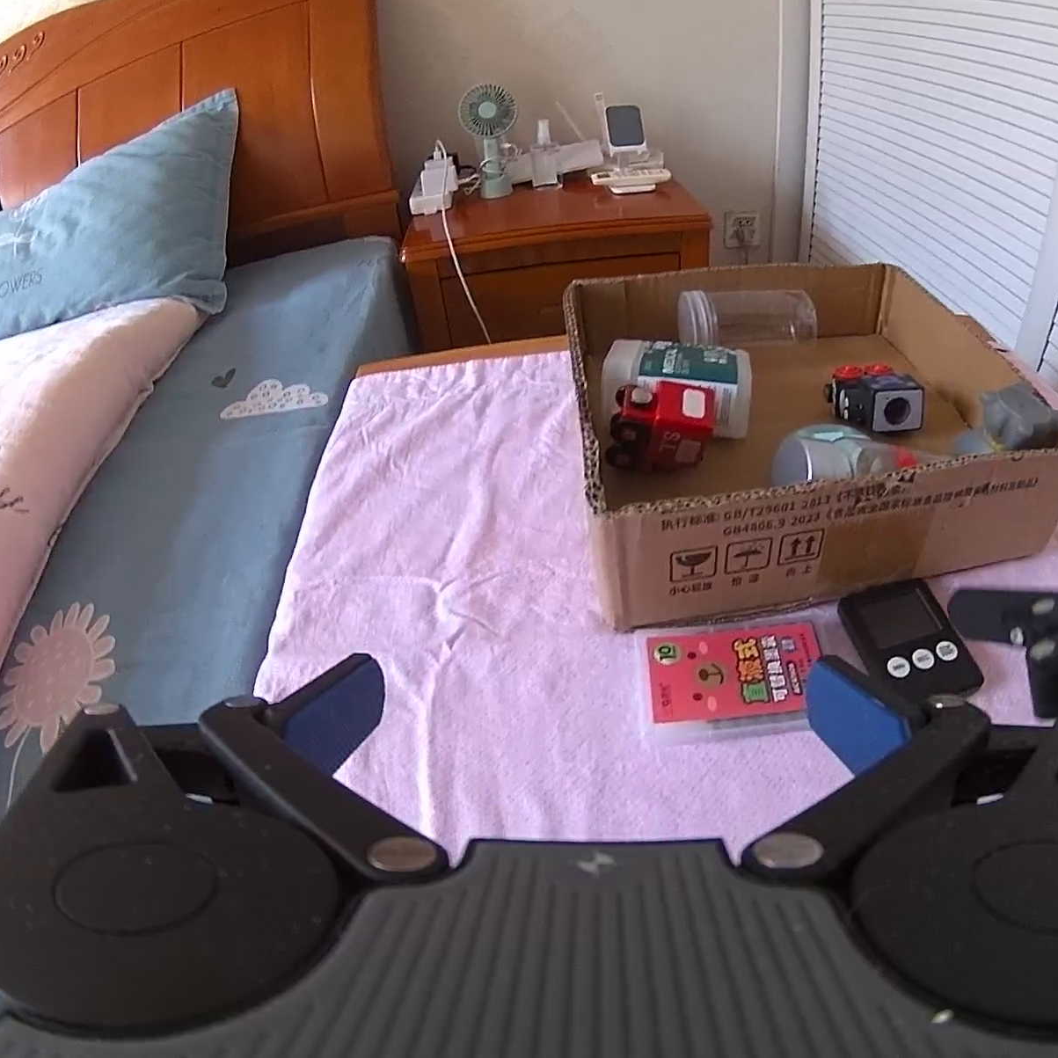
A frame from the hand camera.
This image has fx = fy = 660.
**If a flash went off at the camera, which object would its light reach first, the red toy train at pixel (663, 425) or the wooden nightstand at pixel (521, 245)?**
the red toy train

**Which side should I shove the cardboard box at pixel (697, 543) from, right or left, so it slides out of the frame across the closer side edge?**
left

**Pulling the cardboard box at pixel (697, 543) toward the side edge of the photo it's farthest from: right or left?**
left

